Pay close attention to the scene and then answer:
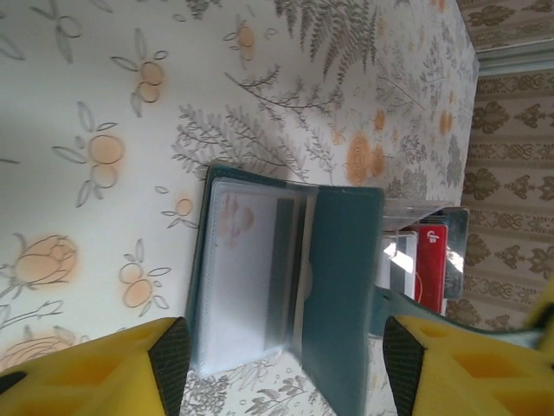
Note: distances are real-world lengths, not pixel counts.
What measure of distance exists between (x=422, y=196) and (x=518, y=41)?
16.55 inches

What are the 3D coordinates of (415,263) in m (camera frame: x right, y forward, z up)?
(0.114, 0.283, -0.046)

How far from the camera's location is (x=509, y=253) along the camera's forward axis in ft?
2.147

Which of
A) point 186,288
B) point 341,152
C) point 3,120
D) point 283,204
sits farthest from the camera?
point 341,152

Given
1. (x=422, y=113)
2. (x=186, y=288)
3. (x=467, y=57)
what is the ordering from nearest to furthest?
1. (x=186, y=288)
2. (x=422, y=113)
3. (x=467, y=57)

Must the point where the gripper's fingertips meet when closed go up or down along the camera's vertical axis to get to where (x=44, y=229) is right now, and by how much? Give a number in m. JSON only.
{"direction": "up", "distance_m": 0.027}

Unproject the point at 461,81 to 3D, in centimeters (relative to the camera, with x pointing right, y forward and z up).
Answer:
(30.5, 56.1, 21.2)

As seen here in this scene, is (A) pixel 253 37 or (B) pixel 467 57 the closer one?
(A) pixel 253 37

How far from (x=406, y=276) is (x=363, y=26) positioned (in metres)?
0.209

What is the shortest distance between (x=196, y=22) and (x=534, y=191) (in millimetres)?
720

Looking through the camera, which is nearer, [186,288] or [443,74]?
[186,288]

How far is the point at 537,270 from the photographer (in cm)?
62.6

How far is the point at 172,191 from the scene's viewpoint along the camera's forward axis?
5.97 inches

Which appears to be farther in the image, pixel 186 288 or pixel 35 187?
pixel 186 288

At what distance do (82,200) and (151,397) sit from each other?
3.23 inches

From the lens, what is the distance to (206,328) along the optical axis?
17.7 cm

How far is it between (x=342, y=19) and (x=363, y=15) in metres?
0.036

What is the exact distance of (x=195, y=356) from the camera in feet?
0.570

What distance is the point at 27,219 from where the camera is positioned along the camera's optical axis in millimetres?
110

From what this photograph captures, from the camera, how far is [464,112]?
1.984 ft

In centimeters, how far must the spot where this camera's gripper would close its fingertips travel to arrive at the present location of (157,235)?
8.1

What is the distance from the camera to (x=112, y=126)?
0.419ft

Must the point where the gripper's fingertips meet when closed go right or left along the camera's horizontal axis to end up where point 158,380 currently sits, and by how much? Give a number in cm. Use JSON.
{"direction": "left", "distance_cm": 2.8}

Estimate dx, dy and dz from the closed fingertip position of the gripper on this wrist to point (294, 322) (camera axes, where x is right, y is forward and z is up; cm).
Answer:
(0.8, 13.0, -4.2)

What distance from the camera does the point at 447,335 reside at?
0.248 feet

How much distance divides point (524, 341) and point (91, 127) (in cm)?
15.5

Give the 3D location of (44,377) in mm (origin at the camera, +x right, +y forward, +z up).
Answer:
(-43, 61, -31)
